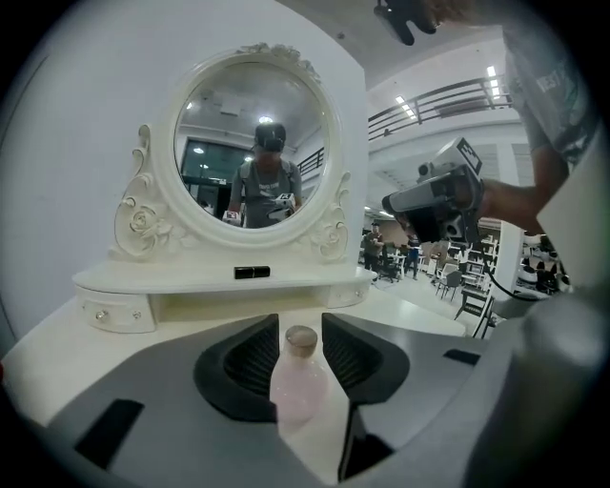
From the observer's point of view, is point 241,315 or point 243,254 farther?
point 243,254

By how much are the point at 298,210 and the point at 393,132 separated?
3452 millimetres

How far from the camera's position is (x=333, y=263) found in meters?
0.487

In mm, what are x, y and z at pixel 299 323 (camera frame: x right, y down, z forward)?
(-9, 168, 279)

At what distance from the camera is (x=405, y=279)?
13.603 ft

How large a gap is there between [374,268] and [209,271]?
4430 millimetres

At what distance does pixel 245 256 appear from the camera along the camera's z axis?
13.39 inches

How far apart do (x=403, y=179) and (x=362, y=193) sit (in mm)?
3577

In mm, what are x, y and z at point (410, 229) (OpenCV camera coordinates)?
(162, -22, 190)

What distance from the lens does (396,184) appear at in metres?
3.227

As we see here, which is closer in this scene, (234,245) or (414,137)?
(234,245)

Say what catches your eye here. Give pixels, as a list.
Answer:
- small bottle [298,380]

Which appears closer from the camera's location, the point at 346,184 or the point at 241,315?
the point at 241,315

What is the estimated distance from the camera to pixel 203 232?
281 mm

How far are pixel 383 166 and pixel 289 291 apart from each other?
3087 millimetres

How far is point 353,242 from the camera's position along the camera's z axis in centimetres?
54.9

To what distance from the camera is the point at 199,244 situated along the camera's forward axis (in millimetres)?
285

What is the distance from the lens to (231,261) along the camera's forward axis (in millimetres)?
325
